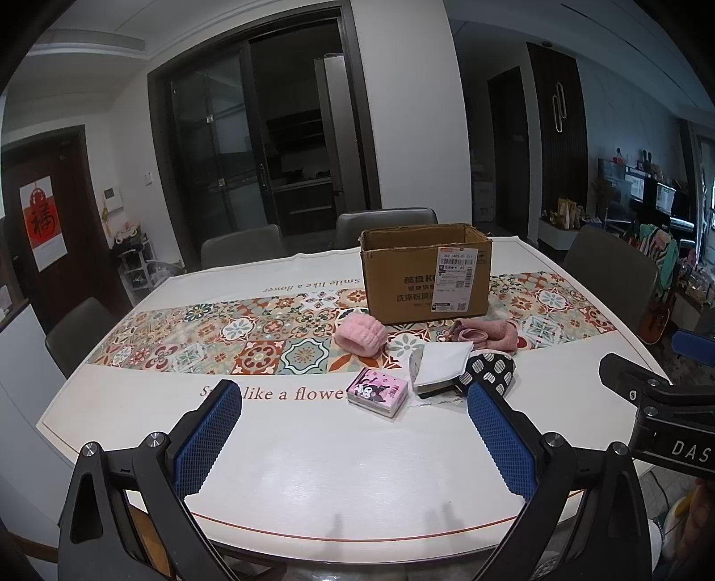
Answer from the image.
### Between the pink tissue pack and the cardboard box near [405, 285], which is at greater depth?
Probably the cardboard box.

### Does the pink tissue pack measure less than 4.4 cm from side to side? True or false?
False

### Before I do anything, I need to know how wide the pink cloth near [361, 334] is.
I'd say 7.5 cm.

### Do you think the pink cloth near [361, 334] or the patterned tile runner is closer to the camera?
The pink cloth, by the look of it.

